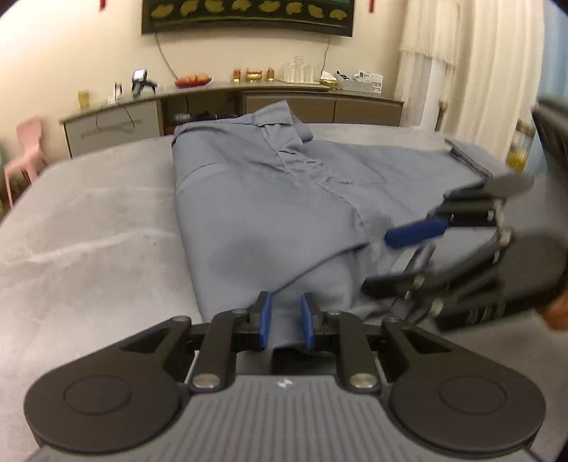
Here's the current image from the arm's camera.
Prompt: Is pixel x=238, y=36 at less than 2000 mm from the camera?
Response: yep

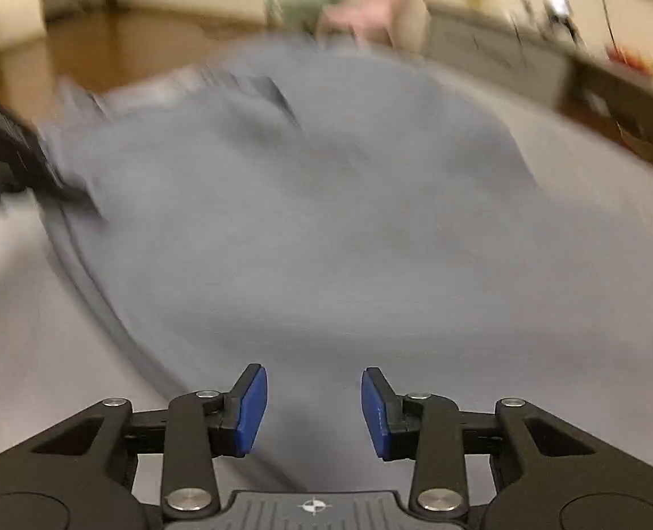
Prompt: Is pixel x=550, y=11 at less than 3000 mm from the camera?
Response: yep

